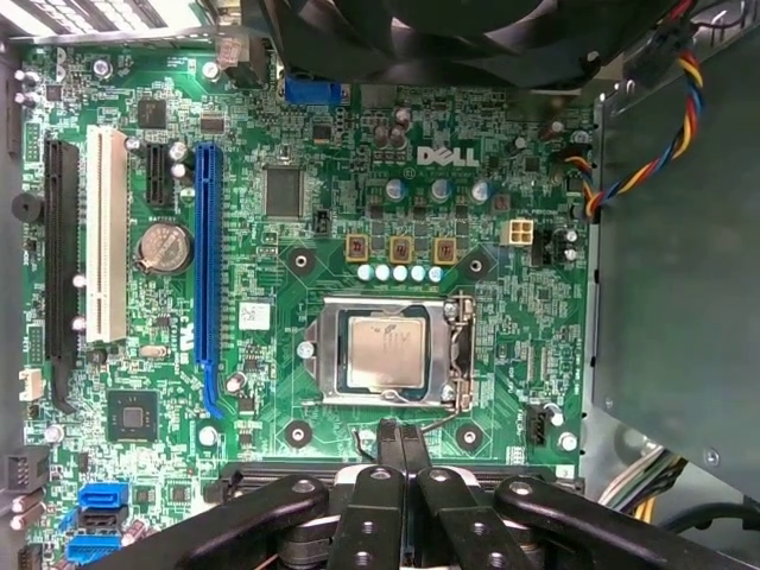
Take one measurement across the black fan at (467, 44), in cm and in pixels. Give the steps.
Actual size ≈ 9.4 cm
Endpoints: (276, 44), (629, 44)
Size in the image = 629 − 276 = 353 px
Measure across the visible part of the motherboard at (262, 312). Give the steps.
Actual size ≈ 24.4 cm
Endpoints: (25, 306), (584, 322)
Size in the image = √((584 − 25)² + (322 − 306)²) = 559 px
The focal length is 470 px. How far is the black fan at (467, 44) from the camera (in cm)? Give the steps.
Depth = focal length × actual size ÷ size in the image = 470 × 9.4 ÷ 353 = 12.5 cm
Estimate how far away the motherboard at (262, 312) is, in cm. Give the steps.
Depth = focal length × actual size ÷ size in the image = 470 × 24.4 ÷ 559 = 20.5 cm
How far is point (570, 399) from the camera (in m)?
0.21
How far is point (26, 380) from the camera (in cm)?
20.0
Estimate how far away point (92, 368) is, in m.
0.20
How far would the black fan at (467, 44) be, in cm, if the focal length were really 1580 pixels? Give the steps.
Depth = focal length × actual size ÷ size in the image = 1580 × 9.4 ÷ 353 = 42.1 cm
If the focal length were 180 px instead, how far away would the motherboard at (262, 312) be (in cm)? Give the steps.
Depth = focal length × actual size ÷ size in the image = 180 × 24.4 ÷ 559 = 7.9 cm
